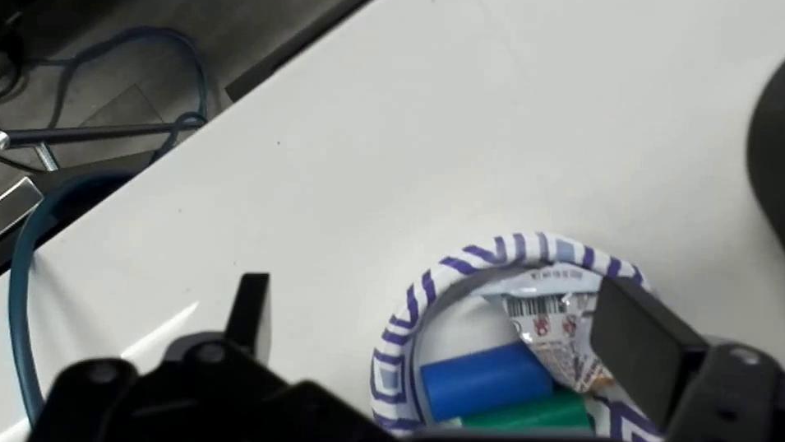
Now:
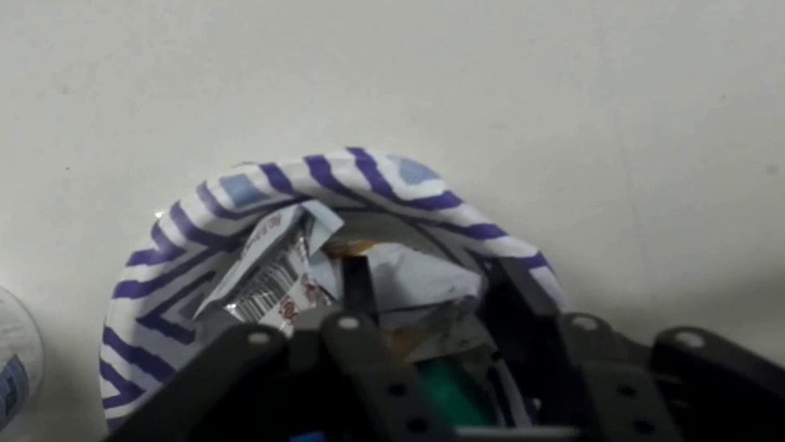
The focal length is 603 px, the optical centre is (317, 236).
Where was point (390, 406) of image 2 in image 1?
on the gripper
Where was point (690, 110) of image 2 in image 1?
[670, 228]
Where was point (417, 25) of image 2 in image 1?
[499, 230]
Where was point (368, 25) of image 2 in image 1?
[470, 238]
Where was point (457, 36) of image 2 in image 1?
[524, 229]
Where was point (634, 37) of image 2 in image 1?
[625, 199]
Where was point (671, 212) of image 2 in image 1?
[680, 286]
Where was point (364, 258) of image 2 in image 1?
moved
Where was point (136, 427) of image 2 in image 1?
on the gripper
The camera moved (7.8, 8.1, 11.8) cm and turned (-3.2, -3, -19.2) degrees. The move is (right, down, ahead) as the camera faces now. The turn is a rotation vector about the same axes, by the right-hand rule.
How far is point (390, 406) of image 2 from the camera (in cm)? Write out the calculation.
Match in image 1: it moves with the camera, so can't triangulate
Estimated depth ≈ 9.3 cm
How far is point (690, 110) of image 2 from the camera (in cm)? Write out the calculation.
Match in image 1: (670, 228)
Lens distortion: small
Corrected for the turn = (670, 228) rotated by (3.2, 3, 19.2) degrees = (700, 320)
Disparity in y = 320 - 110 = 210 px
Pixels from centre = 320 - 236 = 84 px
Depth = (focal length × move down - pixels from centre × move ahead) / disparity = (603 × 8.1 - 84 × 11.8) / 210 = (4884.3 - 991.2) / 210 = 3893.1 / 210 = 18.5 cm
